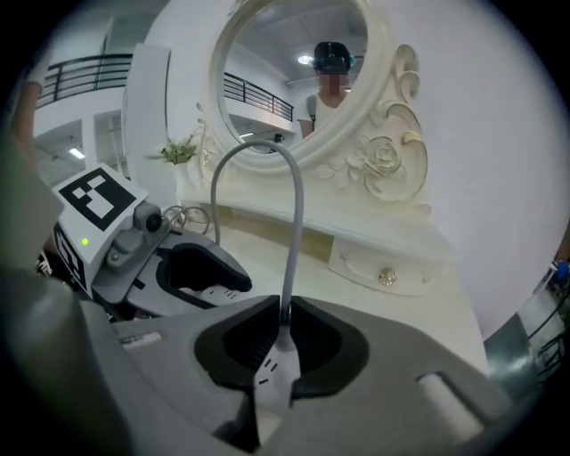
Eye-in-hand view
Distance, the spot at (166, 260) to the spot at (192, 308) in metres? 0.055 meters
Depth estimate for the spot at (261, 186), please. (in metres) 0.355 meters
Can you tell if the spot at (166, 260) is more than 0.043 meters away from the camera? yes
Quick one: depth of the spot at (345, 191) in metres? 0.258 meters
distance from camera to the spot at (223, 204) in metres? 0.292 meters
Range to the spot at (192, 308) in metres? 0.091 meters
